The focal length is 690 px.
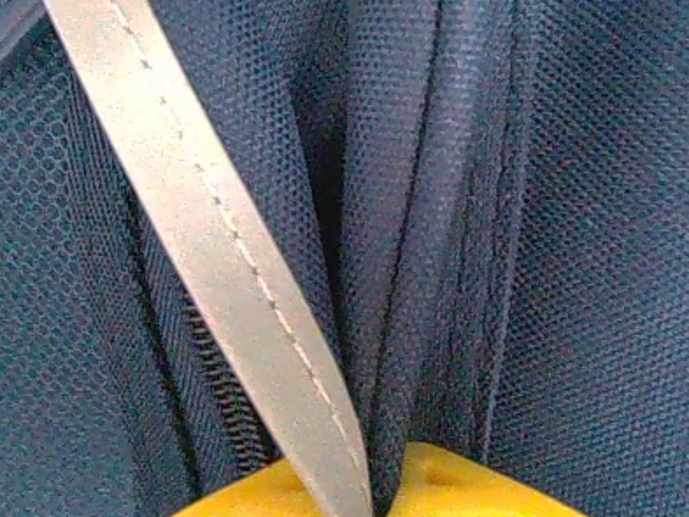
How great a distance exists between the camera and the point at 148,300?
9.4cm

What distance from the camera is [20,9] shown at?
0.087 metres

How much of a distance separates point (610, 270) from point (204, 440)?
6.0 cm

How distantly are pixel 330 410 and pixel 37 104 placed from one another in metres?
0.056

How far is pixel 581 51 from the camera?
0.295 ft

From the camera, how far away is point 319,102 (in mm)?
87

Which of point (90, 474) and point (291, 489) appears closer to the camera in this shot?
point (291, 489)

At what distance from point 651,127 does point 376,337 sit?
0.149ft

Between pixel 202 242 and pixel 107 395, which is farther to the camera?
pixel 107 395

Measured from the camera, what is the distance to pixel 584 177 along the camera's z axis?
0.303 ft

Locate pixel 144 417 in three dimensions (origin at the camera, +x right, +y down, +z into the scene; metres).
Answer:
(-0.028, 0.023, 0.100)

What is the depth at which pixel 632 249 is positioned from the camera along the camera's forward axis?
92 millimetres

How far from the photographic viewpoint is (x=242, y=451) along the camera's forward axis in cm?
9.4

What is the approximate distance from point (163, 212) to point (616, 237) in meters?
0.061

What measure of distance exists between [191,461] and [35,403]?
2.5 centimetres

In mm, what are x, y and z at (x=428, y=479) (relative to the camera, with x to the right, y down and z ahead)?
(10, 26, 83)

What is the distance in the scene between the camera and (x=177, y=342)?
93 millimetres

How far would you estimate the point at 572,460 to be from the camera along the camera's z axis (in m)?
0.098

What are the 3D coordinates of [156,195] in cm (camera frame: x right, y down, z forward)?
(-1.7, -0.6, 6.2)
